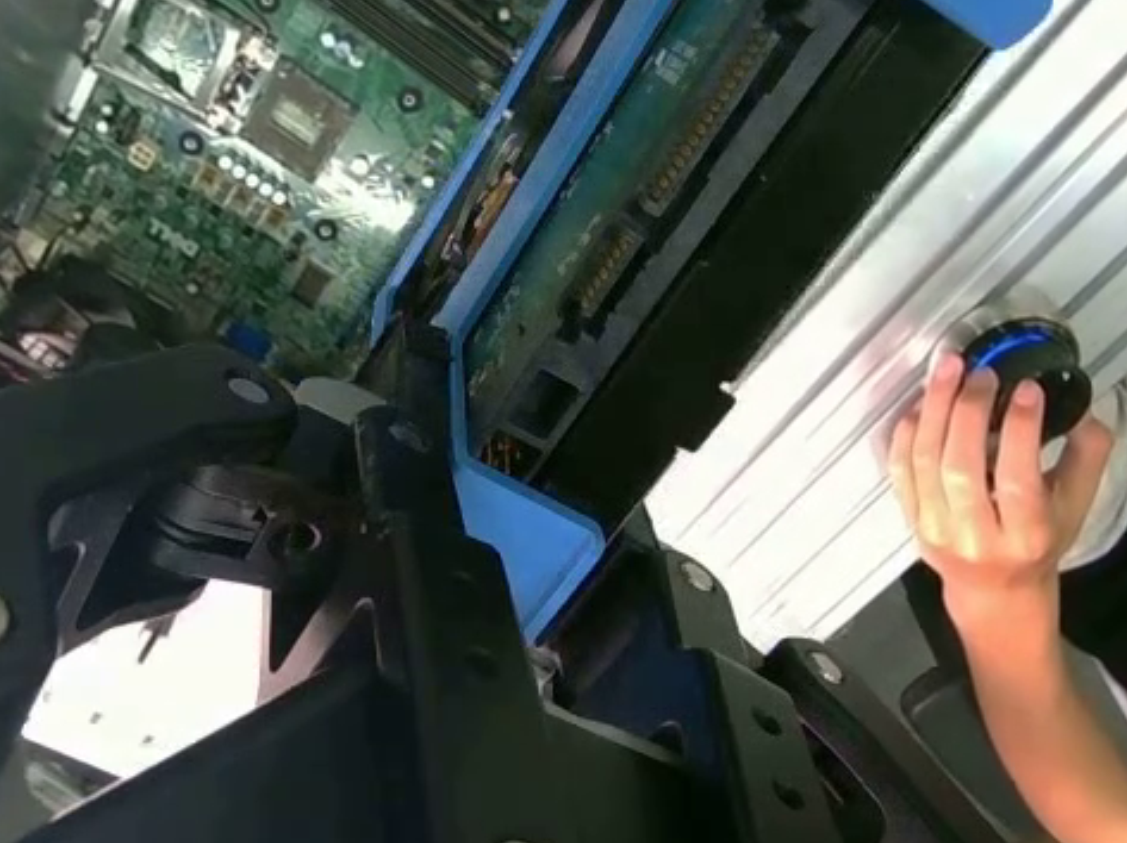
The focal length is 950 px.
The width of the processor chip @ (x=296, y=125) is 41 mm.
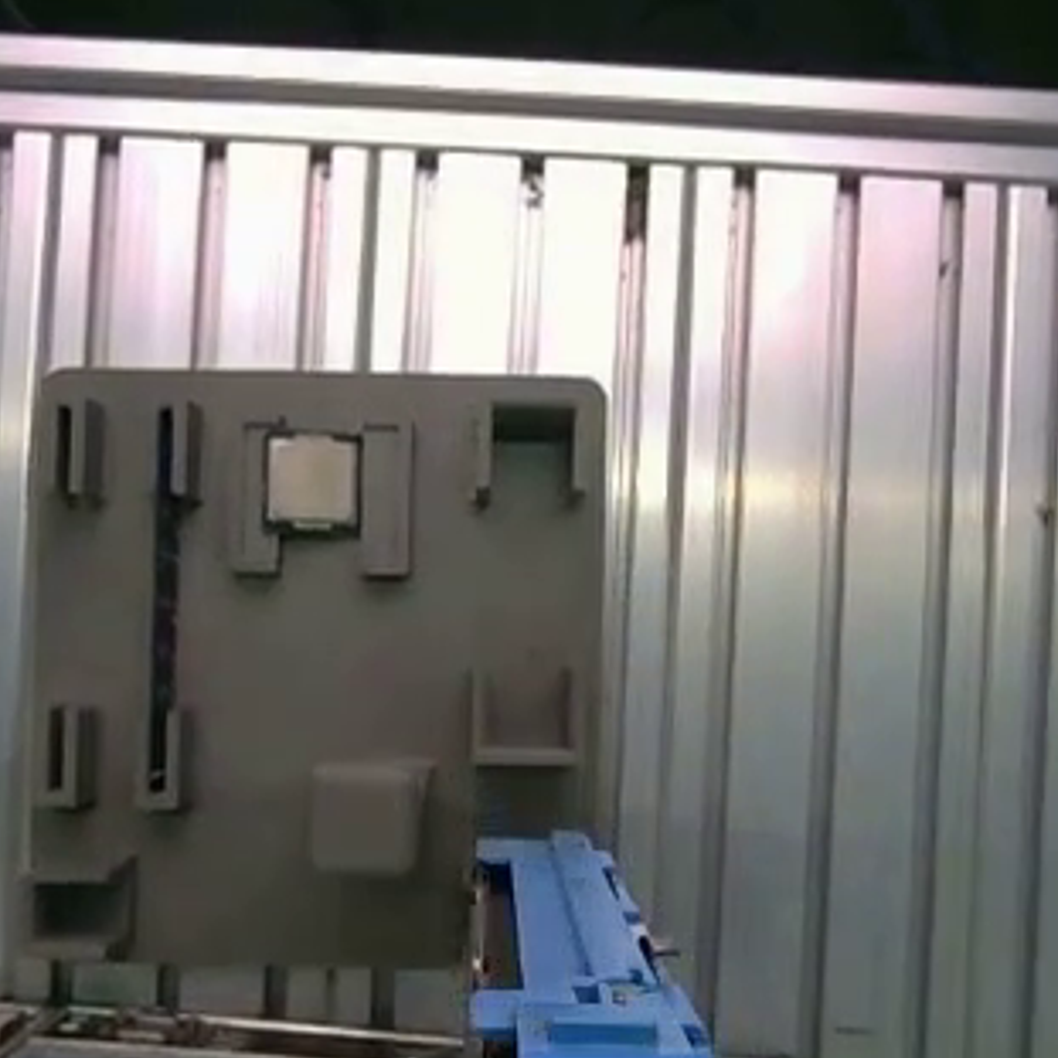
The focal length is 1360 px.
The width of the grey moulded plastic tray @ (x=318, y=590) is 207 mm.
